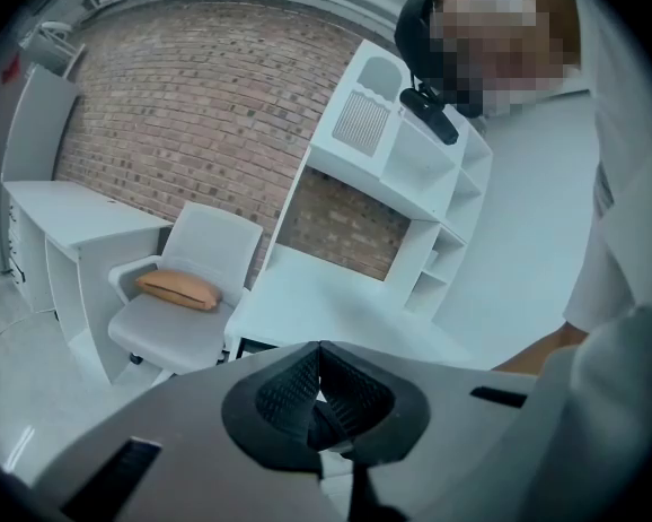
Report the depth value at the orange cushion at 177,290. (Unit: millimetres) ~577 mm
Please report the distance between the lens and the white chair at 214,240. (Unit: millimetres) ~746 mm
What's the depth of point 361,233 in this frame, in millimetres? ~1002 mm
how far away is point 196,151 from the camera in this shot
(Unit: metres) ~0.671 m
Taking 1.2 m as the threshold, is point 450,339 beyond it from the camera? no
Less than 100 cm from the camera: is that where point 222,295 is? yes
